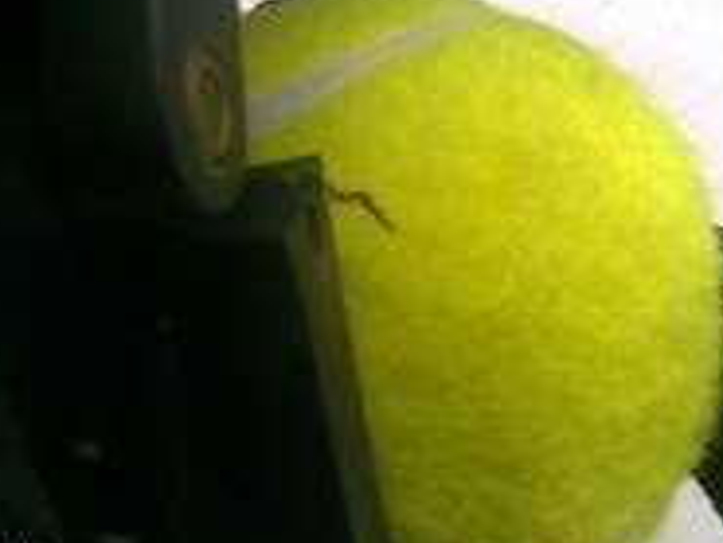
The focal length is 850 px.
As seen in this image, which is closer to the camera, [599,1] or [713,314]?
[713,314]

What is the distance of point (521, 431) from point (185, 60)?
3.2 cm

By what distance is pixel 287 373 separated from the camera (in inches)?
1.99

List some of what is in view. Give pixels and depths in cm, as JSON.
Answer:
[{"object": "yellow tennis ball", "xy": [525, 326], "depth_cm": 5.6}]

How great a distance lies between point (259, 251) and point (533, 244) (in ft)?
0.06

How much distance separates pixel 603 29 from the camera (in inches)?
12.17

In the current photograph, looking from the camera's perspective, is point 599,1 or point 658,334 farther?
point 599,1

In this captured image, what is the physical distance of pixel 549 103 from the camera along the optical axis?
0.06m

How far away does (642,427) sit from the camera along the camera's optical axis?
6.1cm

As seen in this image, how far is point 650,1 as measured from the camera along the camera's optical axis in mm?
329

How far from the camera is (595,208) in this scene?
0.191ft

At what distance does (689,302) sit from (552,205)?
0.01 m

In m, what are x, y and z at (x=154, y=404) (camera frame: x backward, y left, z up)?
(-0.051, 0.013, -0.008)

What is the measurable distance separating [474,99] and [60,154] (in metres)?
0.03

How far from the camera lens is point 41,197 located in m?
0.05

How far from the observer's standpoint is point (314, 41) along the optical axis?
0.212ft

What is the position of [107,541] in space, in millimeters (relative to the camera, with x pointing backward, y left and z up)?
(-57, 17, -19)
